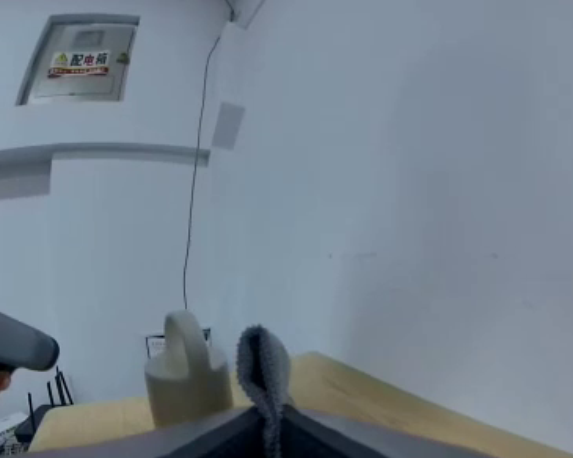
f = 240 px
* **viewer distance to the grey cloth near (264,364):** 9 cm
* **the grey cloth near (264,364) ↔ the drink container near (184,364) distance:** 6 cm
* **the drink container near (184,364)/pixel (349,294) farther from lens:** pixel (349,294)
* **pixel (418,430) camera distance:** 23 cm
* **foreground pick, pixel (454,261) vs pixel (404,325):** pixel (454,261)
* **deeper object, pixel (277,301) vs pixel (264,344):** pixel (277,301)
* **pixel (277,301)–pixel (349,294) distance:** 30 cm
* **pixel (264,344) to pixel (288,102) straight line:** 75 cm
